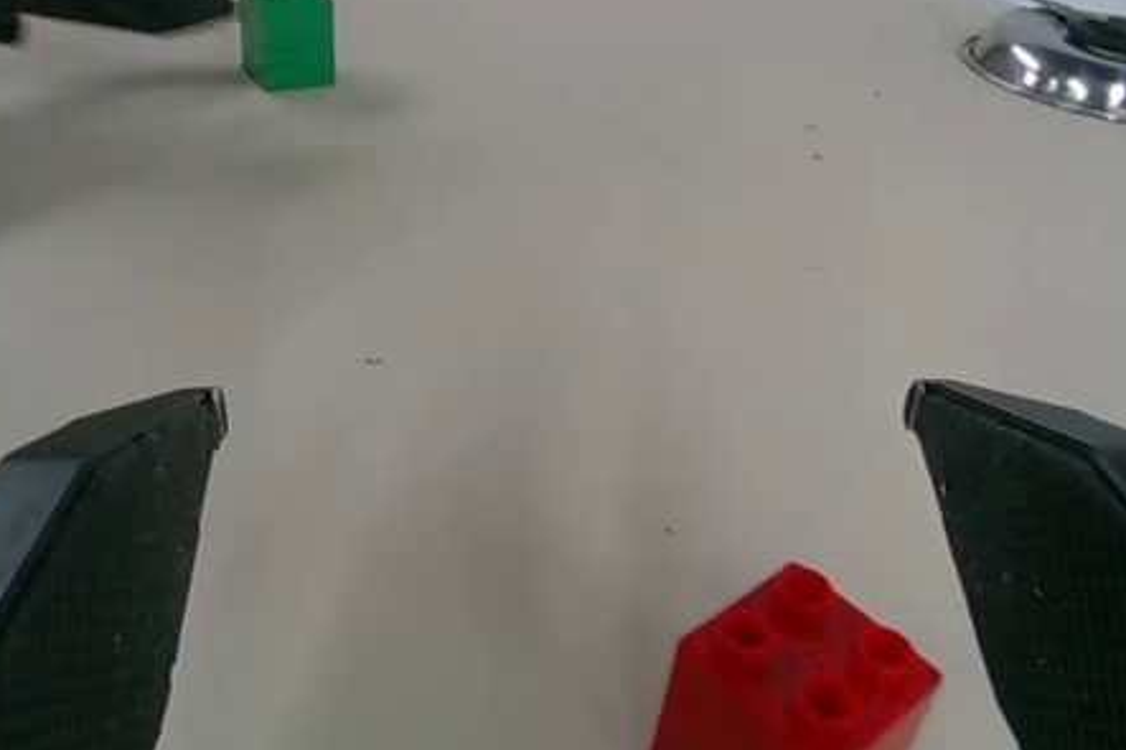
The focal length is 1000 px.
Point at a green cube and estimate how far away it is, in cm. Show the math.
Position in the image: (288, 16)
Opposite edges: (243, 35), (332, 28)
Span in the image = √((332 − 243)² + (35 − 28)²) = 89 px
True span ≈ 3.8 cm
Depth = focal length × true span ÷ span in the image = 1000 × 3.8 ÷ 89 = 42.7 cm
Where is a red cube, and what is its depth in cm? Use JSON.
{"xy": [796, 702], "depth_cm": 14.9}
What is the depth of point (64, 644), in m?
0.067
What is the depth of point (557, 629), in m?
0.208
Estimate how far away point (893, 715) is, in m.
0.150
